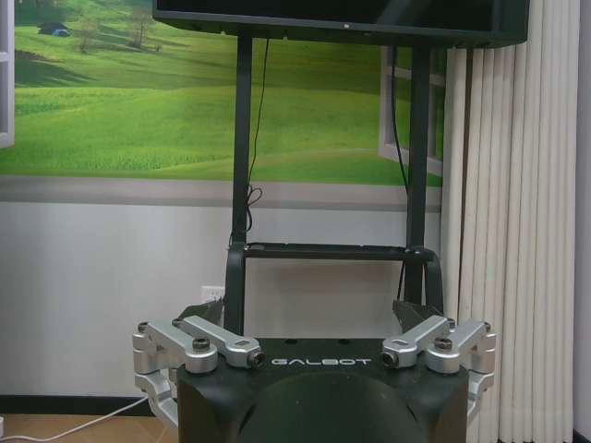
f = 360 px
Q1. Depth of pixel 197,186 from the viewer, in inches? Leave out the unit.
A1. 45.3

Q2. How far away does pixel 81,231 sit from the point where this was shot, in inches? Leave out the unit.
A2. 45.1

Q3. Nearer to camera: pixel 331,253, or pixel 50,141?
A3. pixel 331,253

Q4. I'd like the distance from the camera to pixel 500,149. Use inches. Leave out the unit.
A4. 40.5

Q5. How far is pixel 500,149 from pixel 50,141, in inches? Leave out the unit.
A5. 53.9

Q6. Could you estimate how far pixel 380,88 is from the camera, in inches? Leave out the unit.
A6. 45.4

Q7. If I'm looking through this camera, how far away is pixel 66,80, in inches? Leave out the unit.
A7. 44.5

